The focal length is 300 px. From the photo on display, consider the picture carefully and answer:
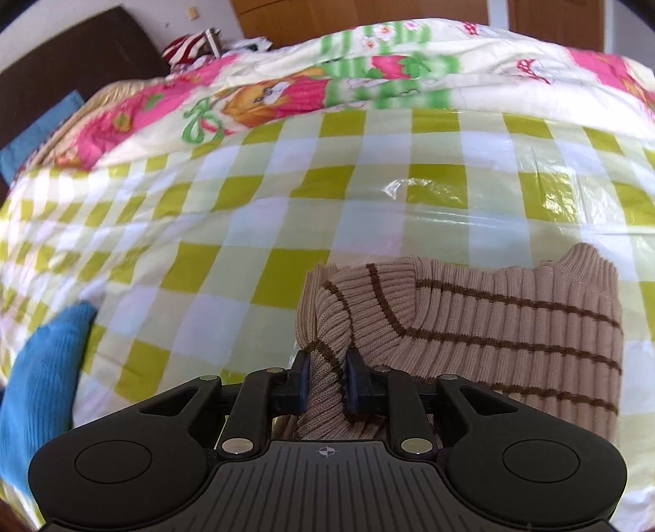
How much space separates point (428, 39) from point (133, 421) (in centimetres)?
87.9

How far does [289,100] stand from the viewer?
406 millimetres

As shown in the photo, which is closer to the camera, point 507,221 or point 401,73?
point 507,221

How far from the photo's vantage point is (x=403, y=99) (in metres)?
0.328

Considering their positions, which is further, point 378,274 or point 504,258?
point 504,258

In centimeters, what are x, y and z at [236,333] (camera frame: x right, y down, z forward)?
(-7.0, 3.9, 22.4)

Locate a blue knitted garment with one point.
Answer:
(37, 376)

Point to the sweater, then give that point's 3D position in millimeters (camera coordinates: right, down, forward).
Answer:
(491, 327), at (87, 24, 145)

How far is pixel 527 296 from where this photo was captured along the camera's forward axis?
0.489 feet

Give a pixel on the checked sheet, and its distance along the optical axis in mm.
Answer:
(245,213), 299 mm

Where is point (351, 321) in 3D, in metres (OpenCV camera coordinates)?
(0.011, 0.018, 0.140)

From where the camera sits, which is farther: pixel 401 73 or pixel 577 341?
pixel 401 73

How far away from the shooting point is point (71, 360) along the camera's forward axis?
234mm

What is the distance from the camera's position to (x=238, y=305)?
23.8 centimetres

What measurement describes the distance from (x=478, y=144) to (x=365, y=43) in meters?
0.550

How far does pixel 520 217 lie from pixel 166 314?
0.323m

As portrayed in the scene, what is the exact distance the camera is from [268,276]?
0.813 ft

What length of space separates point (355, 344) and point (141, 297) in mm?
242

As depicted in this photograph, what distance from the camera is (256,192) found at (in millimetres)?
321

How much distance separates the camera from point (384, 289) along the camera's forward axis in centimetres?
15.1
